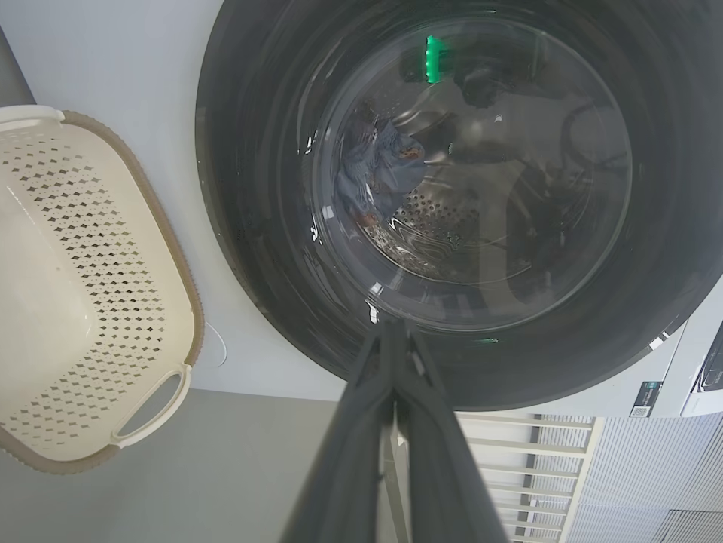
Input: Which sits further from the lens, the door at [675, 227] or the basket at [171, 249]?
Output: basket
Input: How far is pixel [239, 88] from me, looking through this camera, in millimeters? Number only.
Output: 295
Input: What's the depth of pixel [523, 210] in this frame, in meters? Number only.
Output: 0.343
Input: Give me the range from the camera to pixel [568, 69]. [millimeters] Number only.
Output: 267
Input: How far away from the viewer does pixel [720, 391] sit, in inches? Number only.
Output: 14.3
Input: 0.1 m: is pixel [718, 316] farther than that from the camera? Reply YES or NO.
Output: YES
